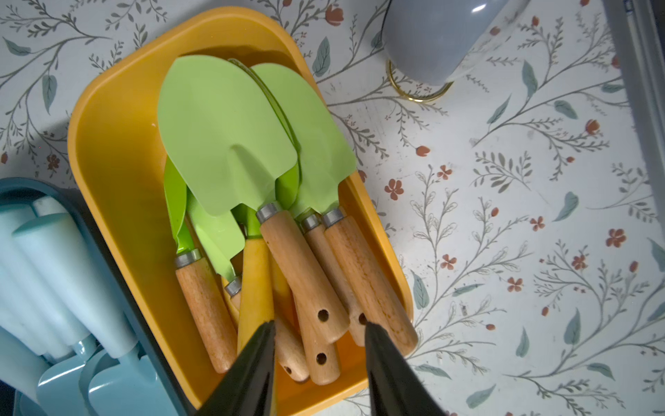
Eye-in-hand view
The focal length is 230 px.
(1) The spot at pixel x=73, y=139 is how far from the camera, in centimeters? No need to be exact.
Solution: In this image, the depth of the spot at pixel x=73, y=139 is roughly 15 centimeters.
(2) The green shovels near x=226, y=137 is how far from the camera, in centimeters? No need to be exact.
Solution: In this image, the depth of the green shovels near x=226, y=137 is roughly 16 centimeters.
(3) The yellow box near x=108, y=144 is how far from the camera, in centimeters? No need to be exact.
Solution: In this image, the depth of the yellow box near x=108, y=144 is roughly 17 centimeters.
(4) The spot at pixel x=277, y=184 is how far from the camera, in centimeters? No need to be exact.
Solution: In this image, the depth of the spot at pixel x=277, y=184 is roughly 16 centimeters.
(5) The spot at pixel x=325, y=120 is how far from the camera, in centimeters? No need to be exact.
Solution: In this image, the depth of the spot at pixel x=325, y=120 is roughly 14 centimeters.
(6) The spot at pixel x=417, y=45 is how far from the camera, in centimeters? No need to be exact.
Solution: In this image, the depth of the spot at pixel x=417, y=45 is roughly 14 centimeters.
